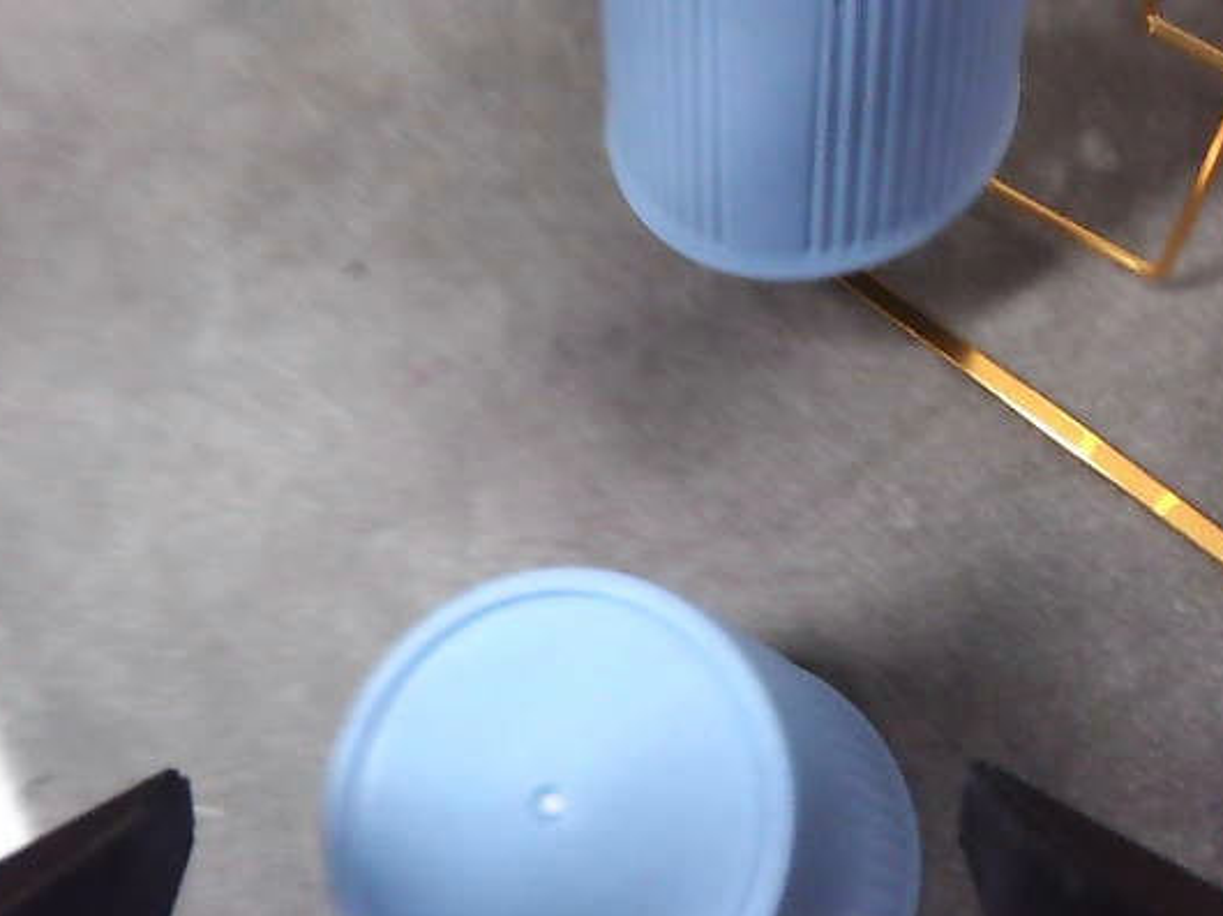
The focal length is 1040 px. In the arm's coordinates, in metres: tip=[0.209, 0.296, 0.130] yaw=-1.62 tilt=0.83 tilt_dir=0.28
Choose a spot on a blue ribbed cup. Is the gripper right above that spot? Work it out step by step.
Blue ribbed cup: at (794, 139)
Spot straight below the gripper: (582, 800)
Offset right in the image ≈ 0.031 m
Offset up in the image ≈ 0.109 m
Image right, in the arm's axes = (cos(yaw), sin(yaw)) = (cos(-1.62), sin(-1.62)) = (-0.049, -0.999)
Image up, in the arm's axes = (-sin(yaw), cos(yaw)) = (0.999, -0.049)
Move = offset right × image right + offset up × image up = 0.031 × (-0.049, -0.999) + 0.109 × (0.999, -0.049) = (0.107, -0.036) m
Target = tip + move = (0.209, 0.296) + (0.107, -0.036) = (0.316, 0.260) m
Length of the move = √(0.107² + (-0.036)²) = 0.113 m
Lined up (within 0.02 m)? 0.113 ≥ 0.02, so no
